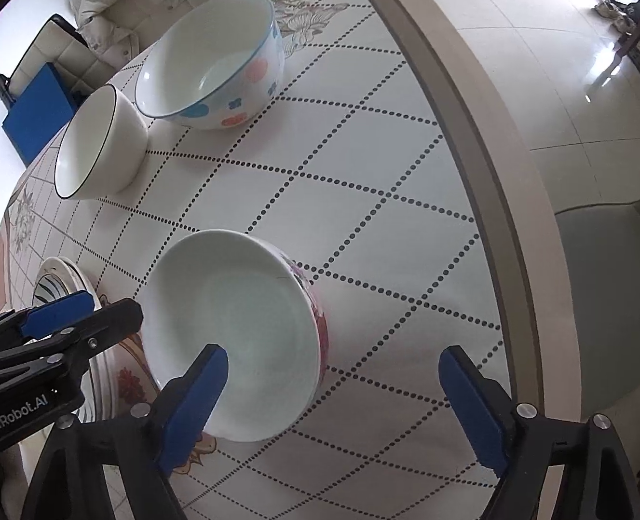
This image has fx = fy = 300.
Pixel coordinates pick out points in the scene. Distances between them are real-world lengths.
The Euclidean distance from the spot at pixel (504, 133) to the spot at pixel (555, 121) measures 991 millimetres.
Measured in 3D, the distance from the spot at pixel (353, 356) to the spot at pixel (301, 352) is 32 millimetres.
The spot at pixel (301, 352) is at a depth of 178 millimetres.
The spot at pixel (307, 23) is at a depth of 197 millimetres.
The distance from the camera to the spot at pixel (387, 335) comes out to 172 millimetres.
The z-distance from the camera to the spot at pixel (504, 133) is 155 millimetres.
